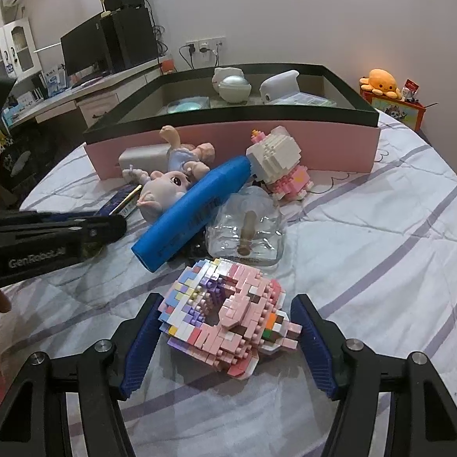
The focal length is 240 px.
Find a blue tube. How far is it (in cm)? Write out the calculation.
Location: (193, 212)
Edge pixels: (182, 197), (206, 224)
Span in pixels = sqrt((206 - 182)^2 + (224 - 197)^2) = 36 px
Actual span ≈ 2.2 cm
Distance from the camera = focal length * actual span / span in pixels = 240 * 2.2 / 36 = 14.7 cm
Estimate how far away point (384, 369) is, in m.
0.061
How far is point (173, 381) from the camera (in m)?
0.101
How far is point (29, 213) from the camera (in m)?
0.140
